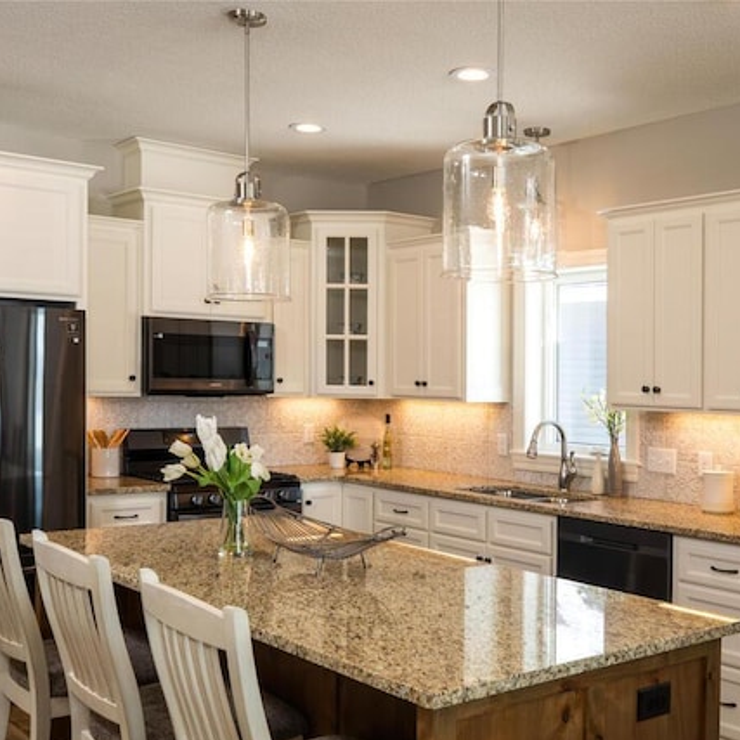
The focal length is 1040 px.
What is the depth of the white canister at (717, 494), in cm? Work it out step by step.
Edge pixels: (717, 470), (717, 514)
Actual span: about 18.4 cm
Span in the image = 514 - 470 = 44 px
Distance from the camera = focal length * actual span / span in the image = 1040 * 18.4 / 44 = 434.9 cm
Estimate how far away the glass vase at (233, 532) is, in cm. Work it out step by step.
Edge pixels: (237, 500), (233, 557)
Actual span: about 17.7 cm
Span in the image = sqrt((237 - 233)^2 + (557 - 500)^2) = 57 px
Distance from the camera = focal length * actual span / span in the image = 1040 * 17.7 / 57 = 322.9 cm
